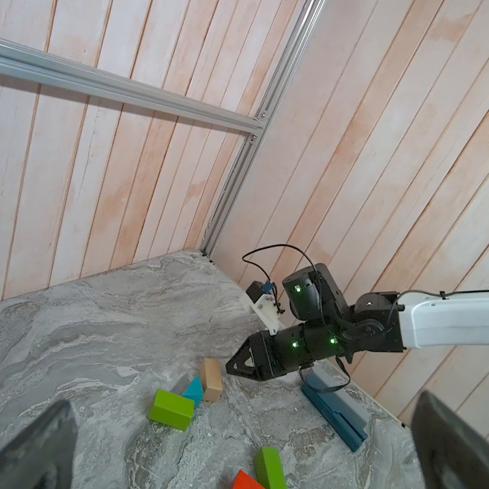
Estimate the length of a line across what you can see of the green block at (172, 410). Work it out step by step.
True size ≈ 5.9 cm
Endpoints: (153, 403), (192, 417)
Size in pixels = √((192 - 153)² + (417 - 403)²) = 41 px
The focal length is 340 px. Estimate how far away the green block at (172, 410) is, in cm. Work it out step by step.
Distance from the camera = focal length · true size / size in pixels = 340 · 5.9 / 41 = 48.9 cm
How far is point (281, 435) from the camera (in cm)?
57.8
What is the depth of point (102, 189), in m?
0.620
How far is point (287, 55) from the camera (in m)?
0.864
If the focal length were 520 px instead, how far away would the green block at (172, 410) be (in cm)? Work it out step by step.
Distance from the camera = focal length · true size / size in pixels = 520 · 5.9 / 41 = 74.8 cm
